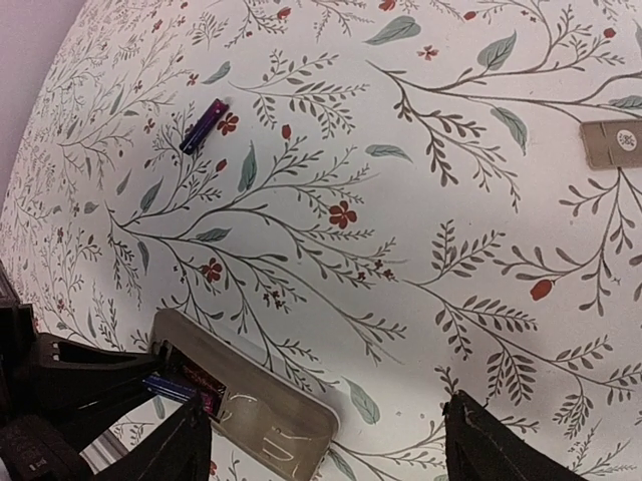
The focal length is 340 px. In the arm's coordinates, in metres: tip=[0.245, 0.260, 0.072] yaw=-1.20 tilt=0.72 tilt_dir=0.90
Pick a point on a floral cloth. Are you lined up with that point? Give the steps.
Floral cloth: at (393, 217)
Spot straight below the gripper: (382, 368)
Gap right in the image ≈ 0.008 m
Gap up in the image ≈ 0.071 m
Image right, in the arm's axes = (cos(yaw), sin(yaw)) = (cos(-1.20), sin(-1.20)) = (0.362, -0.932)
Image up, in the arm's axes = (-sin(yaw), cos(yaw)) = (0.932, 0.362)
Move = gap right · image right + gap up · image up = 0.008 · (0.362, -0.932) + 0.071 · (0.932, 0.362) = (0.069, 0.018) m
Goal = tip + move = (0.245, 0.260) + (0.069, 0.018) = (0.314, 0.278) m
Distance to move = √(0.069² + 0.018²) = 0.071 m
Lined up (within 0.02 m)? 0.071 ≥ 0.02, so no
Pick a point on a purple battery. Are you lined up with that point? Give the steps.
Purple battery: at (193, 140)
Spot straight below the gripper: (382, 368)
Gap right in the image ≈ -0.118 m
Gap up in the image ≈ 0.139 m
Image right, in the arm's axes = (cos(yaw), sin(yaw)) = (cos(-1.20), sin(-1.20)) = (0.362, -0.932)
Image up, in the arm's axes = (-sin(yaw), cos(yaw)) = (0.932, 0.362)
Move = gap right · image right + gap up · image up = -0.118 · (0.362, -0.932) + 0.139 · (0.932, 0.362) = (0.087, 0.160) m
Goal = tip + move = (0.245, 0.260) + (0.087, 0.160) = (0.332, 0.420) m
Distance to move = √(0.087² + 0.160²) = 0.182 m
Lined up (within 0.02 m)? 0.182 ≥ 0.02, so no
